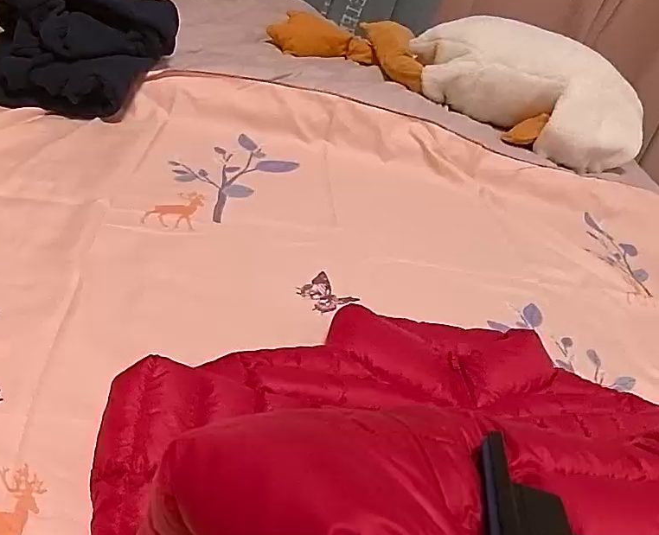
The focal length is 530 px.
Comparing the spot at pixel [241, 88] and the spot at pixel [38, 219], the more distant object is the spot at pixel [241, 88].
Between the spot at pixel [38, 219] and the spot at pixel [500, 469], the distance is 504 millimeters.
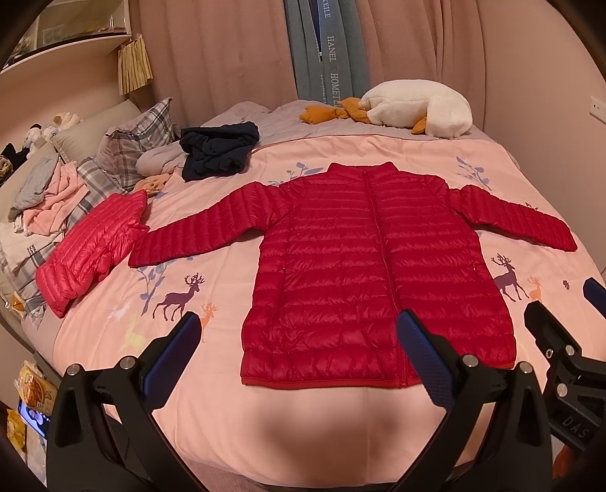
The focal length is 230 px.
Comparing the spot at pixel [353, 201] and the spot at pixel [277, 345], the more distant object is the spot at pixel [353, 201].
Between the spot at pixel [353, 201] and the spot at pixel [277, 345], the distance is 361 millimeters.
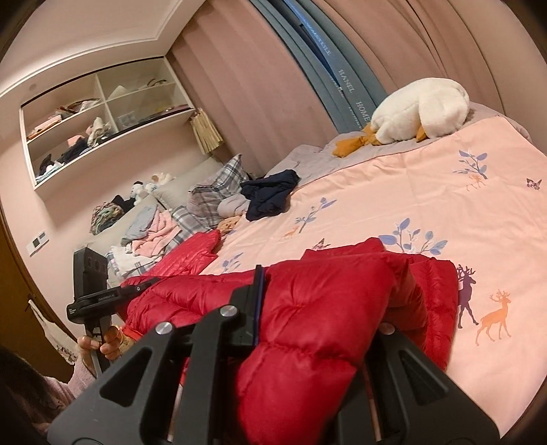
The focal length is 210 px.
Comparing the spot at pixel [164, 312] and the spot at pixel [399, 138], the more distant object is the spot at pixel [399, 138].
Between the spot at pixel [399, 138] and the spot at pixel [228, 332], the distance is 937 millimeters.
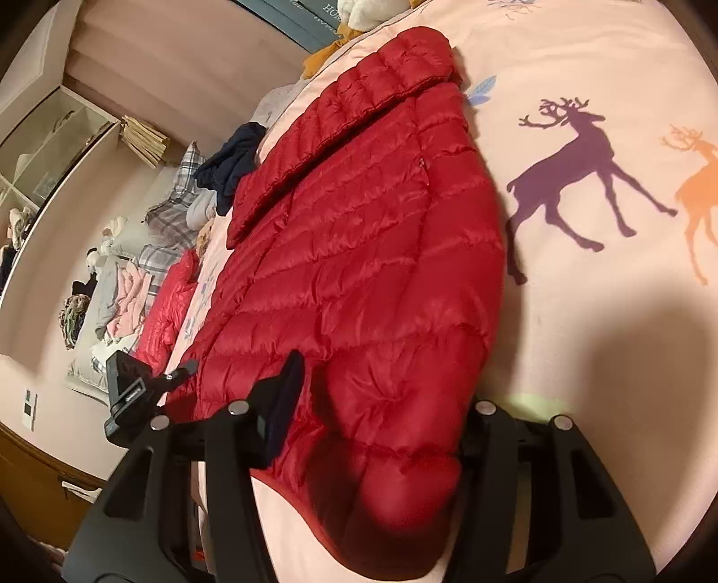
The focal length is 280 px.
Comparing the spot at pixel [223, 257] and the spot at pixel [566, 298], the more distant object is the spot at pixel [223, 257].
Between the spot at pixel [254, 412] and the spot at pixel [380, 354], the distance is 49 millimeters.
